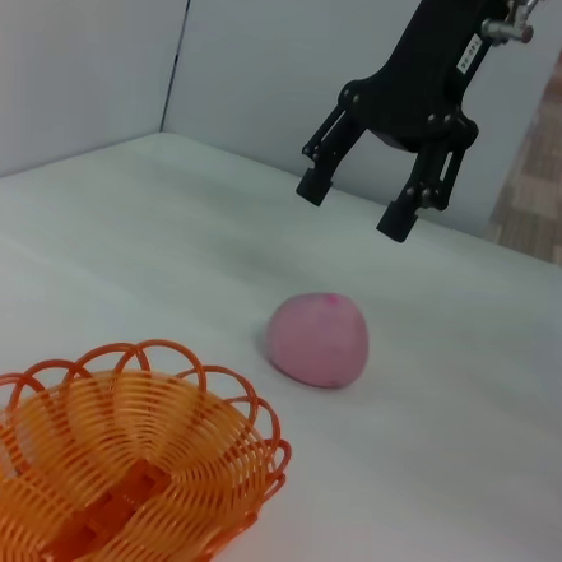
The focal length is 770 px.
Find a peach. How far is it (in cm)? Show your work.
Position in the image: (316, 339)
Opposite edges: (263, 340), (368, 340)
Span in pixels = 368 - 263 = 105 px
Physical span: about 6.5 cm
Depth = focal length * physical span / span in pixels = 770 * 6.5 / 105 = 47.7 cm
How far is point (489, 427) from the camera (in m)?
0.482
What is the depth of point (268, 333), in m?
0.492
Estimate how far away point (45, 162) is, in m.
0.740
